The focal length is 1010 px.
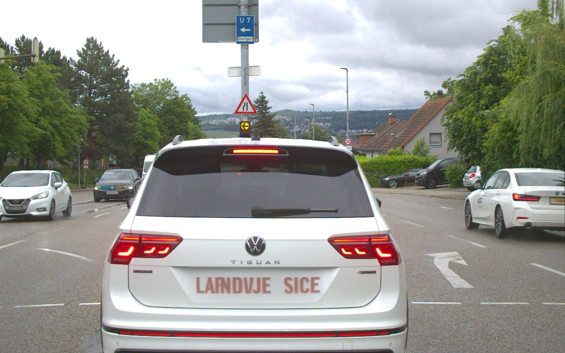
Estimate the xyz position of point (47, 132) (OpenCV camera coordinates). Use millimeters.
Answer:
(-16924, -2912, 73277)

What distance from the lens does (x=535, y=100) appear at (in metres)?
33.4

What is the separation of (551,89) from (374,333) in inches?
1166

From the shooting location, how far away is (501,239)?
2077 cm

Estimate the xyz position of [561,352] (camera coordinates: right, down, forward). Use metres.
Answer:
(2.28, 1.45, 8.19)

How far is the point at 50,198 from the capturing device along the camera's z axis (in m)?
28.6

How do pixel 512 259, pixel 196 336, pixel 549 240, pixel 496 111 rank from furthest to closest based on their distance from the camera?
pixel 496 111, pixel 549 240, pixel 512 259, pixel 196 336

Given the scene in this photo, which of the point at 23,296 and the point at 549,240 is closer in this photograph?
the point at 23,296

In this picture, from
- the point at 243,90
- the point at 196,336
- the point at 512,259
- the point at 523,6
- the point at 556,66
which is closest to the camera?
the point at 196,336

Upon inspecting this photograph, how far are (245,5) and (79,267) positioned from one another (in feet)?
72.5

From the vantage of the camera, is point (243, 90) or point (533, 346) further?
point (243, 90)

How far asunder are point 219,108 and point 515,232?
1723 centimetres

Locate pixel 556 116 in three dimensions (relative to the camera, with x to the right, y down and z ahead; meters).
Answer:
(8.97, -1.83, 32.87)

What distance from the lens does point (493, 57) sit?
47.9 m

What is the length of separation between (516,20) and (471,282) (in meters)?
29.7

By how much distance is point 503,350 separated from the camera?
8.21 metres

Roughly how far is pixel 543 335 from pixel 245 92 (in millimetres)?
26912

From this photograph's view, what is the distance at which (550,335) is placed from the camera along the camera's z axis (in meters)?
9.02

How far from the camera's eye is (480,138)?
4759 centimetres

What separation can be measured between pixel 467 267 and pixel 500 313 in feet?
14.5

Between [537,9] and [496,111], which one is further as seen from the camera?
[496,111]

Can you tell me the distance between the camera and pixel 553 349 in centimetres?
838

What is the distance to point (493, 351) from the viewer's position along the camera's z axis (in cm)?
815
